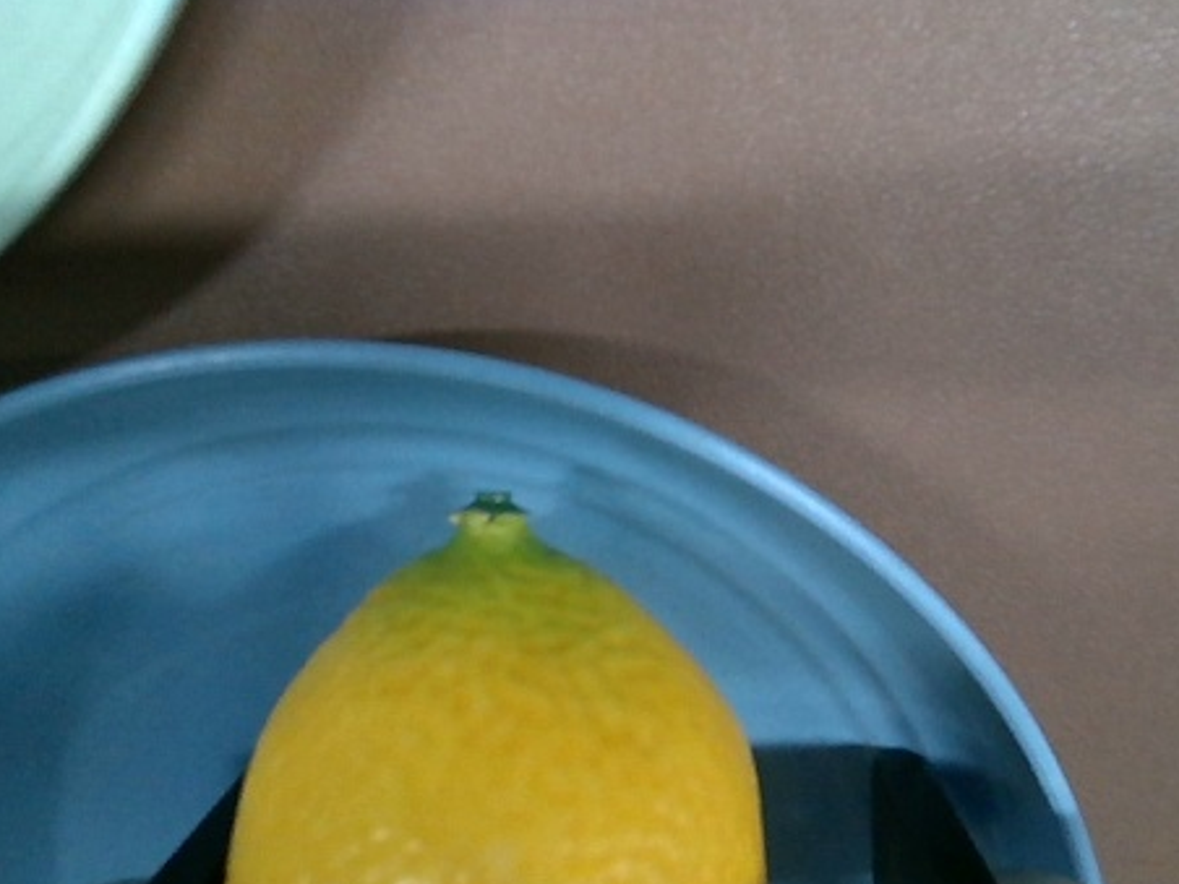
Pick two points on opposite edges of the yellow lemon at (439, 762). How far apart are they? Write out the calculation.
Actual span ≈ 5.6 cm
Endpoints: (251, 762), (752, 762)
Apparent span = 752 − 251 = 501 px
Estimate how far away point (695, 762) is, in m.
0.110
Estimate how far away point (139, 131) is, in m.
0.134
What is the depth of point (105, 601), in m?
0.143
